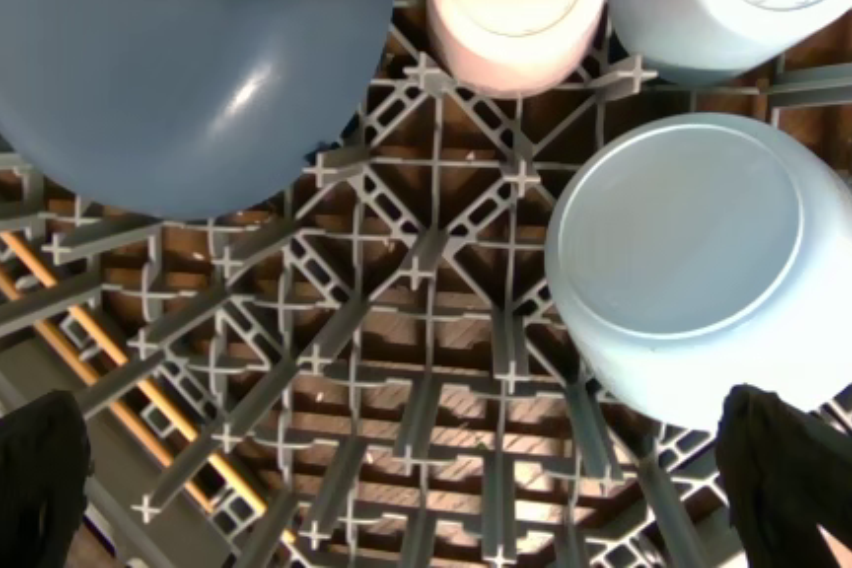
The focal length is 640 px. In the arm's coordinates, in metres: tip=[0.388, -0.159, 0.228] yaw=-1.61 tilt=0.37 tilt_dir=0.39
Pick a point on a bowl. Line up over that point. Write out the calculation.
Bowl: pixel (720, 253)
Where the gripper would land: (464, 240)
Gap right in the image ≈ 0.087 m
Gap up in the image ≈ 0.011 m (as if seen from straight overhead; perspective puts the point's pixel below the landing spot)
Image right, in the arm's axes = (cos(yaw), sin(yaw)) = (cos(-1.61), sin(-1.61)) = (-0.039, -0.999)
Image up, in the arm's axes = (-sin(yaw), cos(yaw)) = (0.999, -0.039)
Move = gap right × image right + gap up × image up = 0.087 × (-0.039, -0.999) + 0.011 × (0.999, -0.039) = (0.008, -0.087) m
New position = tip + move = (0.388, -0.159) + (0.008, -0.087) = (0.396, -0.246) m
Length of the move = √(0.008² + (-0.087)²) = 0.087 m
Lined up before the move (within 0.02 m)? 0.087 ≥ 0.02, so no
